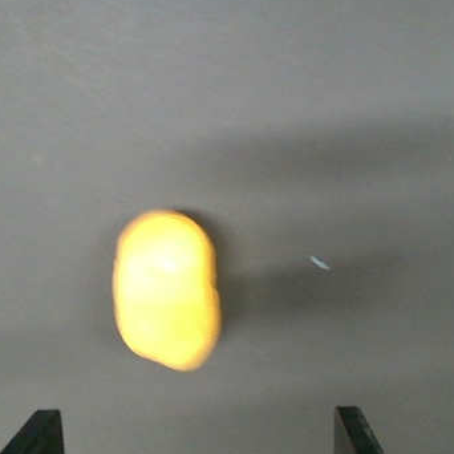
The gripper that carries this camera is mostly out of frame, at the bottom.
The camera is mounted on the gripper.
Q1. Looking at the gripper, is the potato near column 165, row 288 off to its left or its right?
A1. left

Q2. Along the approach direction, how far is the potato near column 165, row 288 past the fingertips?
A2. 0.113 m

